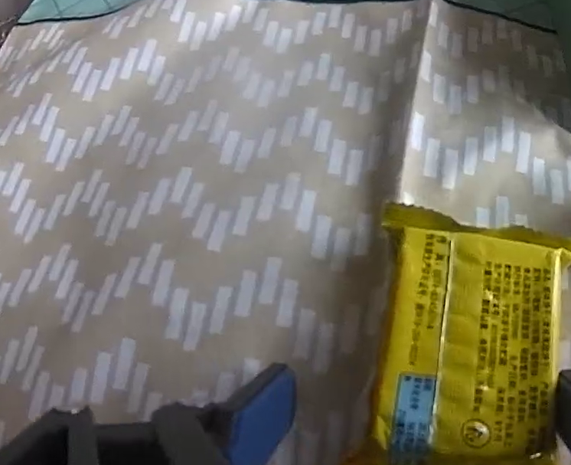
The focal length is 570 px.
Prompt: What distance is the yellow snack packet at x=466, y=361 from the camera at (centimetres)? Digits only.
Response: 13.7

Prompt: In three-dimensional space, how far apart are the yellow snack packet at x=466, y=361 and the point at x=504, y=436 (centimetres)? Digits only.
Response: 2.2

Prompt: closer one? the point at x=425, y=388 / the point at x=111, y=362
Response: point at x=425, y=388

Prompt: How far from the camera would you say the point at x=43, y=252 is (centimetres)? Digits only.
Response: 20.3

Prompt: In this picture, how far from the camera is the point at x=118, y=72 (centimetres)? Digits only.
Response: 24.6

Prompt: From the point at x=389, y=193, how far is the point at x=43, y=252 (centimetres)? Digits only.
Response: 13.0

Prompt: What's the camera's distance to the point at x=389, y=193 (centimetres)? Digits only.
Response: 18.9

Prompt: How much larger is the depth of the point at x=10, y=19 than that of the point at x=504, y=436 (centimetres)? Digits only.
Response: 32.6

